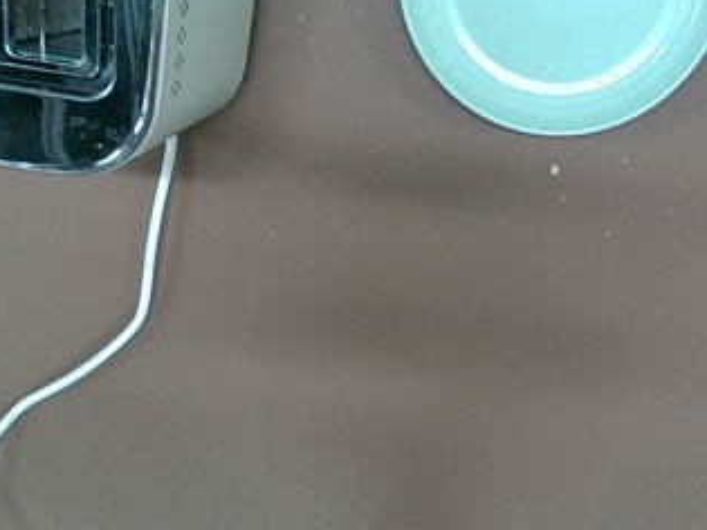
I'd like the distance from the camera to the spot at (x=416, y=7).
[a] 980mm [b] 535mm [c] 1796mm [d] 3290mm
b

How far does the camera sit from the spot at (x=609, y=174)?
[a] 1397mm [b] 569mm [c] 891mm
b

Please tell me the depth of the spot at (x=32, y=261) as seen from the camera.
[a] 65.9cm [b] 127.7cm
a

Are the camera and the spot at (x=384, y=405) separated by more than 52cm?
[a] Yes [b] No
a

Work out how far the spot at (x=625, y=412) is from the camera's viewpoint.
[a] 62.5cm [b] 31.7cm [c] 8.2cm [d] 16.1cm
a

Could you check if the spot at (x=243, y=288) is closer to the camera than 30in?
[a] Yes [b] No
a

